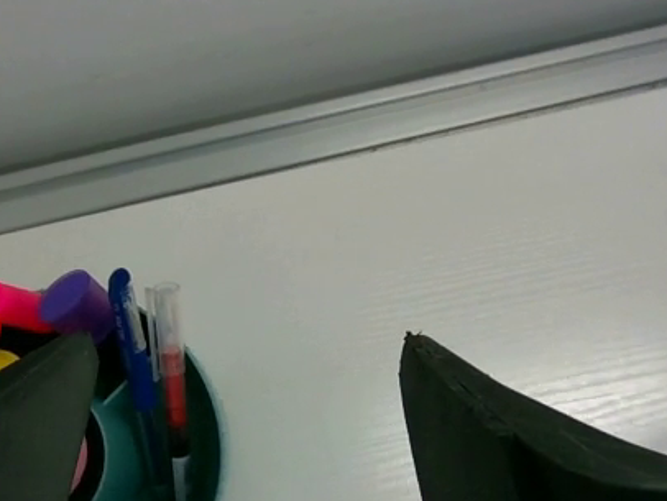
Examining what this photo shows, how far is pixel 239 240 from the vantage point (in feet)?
1.292

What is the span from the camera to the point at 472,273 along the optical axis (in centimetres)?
40.0

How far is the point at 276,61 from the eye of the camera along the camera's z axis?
423 mm

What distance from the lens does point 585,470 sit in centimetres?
7.1

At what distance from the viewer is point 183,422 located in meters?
0.281

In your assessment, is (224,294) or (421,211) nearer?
(224,294)

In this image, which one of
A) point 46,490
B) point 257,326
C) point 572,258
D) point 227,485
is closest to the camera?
point 46,490

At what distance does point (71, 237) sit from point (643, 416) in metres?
0.354

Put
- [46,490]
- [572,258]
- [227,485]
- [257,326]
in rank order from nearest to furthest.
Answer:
[46,490] < [227,485] < [257,326] < [572,258]

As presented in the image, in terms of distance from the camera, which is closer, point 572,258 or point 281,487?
point 281,487

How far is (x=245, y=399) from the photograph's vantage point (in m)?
0.365

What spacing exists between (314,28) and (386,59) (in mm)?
74

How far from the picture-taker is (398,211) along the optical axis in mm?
408

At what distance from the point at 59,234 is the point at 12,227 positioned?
0.041 m

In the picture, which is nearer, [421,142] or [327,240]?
[327,240]

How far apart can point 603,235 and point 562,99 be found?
10.5 cm

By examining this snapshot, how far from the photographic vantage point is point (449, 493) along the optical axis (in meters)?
0.111

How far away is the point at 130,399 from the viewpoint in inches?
10.55

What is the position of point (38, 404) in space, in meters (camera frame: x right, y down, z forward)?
(-0.053, 0.028, 0.110)

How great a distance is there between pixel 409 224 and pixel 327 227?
2.01 inches

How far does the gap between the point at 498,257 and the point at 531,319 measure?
4.2cm

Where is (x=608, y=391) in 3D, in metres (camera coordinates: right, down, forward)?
(0.158, 0.082, 0.385)

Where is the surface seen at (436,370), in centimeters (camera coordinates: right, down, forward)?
(1.9, 2.2, 12.0)
